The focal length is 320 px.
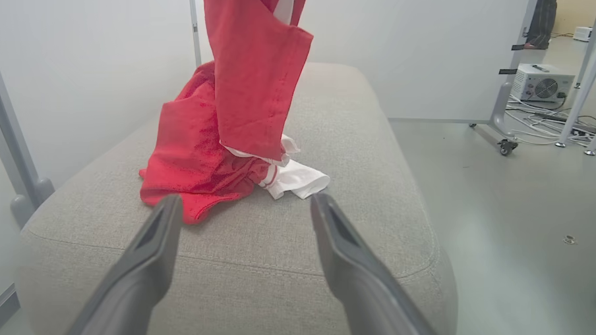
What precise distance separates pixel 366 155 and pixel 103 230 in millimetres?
378

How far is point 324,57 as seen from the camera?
4.713 ft

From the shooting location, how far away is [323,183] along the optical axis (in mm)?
415

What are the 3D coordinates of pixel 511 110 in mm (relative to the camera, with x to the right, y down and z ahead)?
(1174, -312, 1933)

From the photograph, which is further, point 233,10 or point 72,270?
point 72,270

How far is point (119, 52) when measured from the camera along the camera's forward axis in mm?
929

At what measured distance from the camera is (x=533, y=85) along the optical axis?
1.989m

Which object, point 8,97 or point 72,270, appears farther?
point 8,97

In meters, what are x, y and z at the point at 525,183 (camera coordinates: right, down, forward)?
(0.782, 0.056, 1.199)

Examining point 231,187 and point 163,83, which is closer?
point 231,187

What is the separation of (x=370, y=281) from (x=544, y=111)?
226.9 centimetres

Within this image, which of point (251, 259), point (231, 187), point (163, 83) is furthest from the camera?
point (163, 83)

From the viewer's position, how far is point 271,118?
323mm

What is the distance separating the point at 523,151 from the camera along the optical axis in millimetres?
1438

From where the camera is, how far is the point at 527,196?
1121 mm

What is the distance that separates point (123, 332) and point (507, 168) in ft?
4.841

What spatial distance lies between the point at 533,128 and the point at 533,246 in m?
1.028

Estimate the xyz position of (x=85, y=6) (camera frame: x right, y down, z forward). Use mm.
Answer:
(-549, -422, 769)

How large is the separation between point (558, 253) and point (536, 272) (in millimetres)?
123

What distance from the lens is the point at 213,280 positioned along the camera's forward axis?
1.087ft

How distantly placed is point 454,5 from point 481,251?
0.946 m

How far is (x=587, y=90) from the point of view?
1365mm

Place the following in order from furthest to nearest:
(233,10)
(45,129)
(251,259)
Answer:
(45,129) > (251,259) > (233,10)
